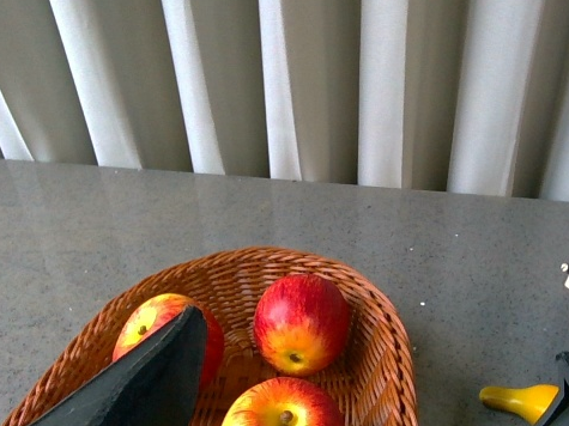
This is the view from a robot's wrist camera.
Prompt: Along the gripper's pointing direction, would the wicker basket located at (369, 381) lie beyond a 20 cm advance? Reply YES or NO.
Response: NO

